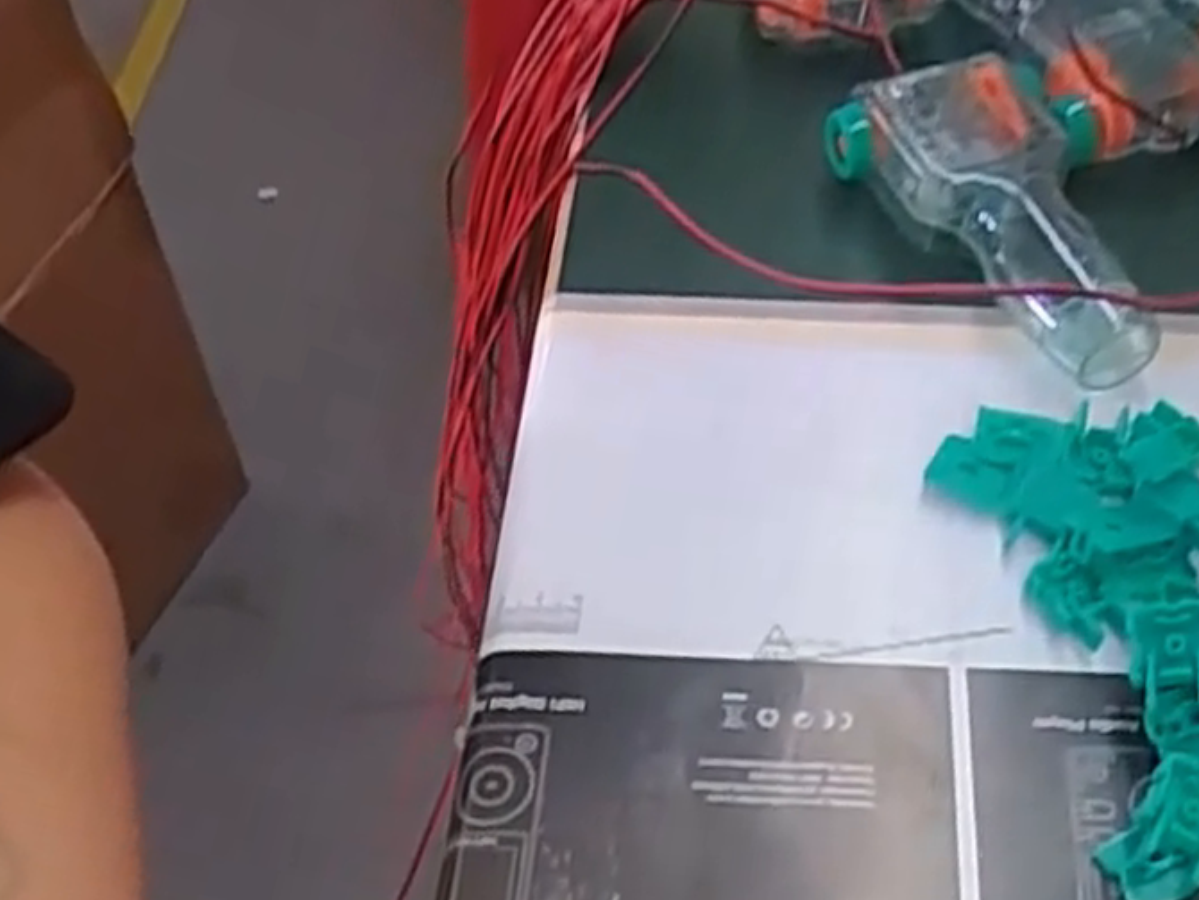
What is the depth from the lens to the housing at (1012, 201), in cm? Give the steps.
Edge pixels: (856, 87), (1157, 351)
Real span across the line of sight ~ 11.2 cm
Apparent span = sqrt((1157 - 856)**2 + (351 - 87)**2) = 400 px
Focal length ~ 1390 px
Distance = focal length * real span / apparent span = 1390 * 11.2 / 400 = 38.9 cm
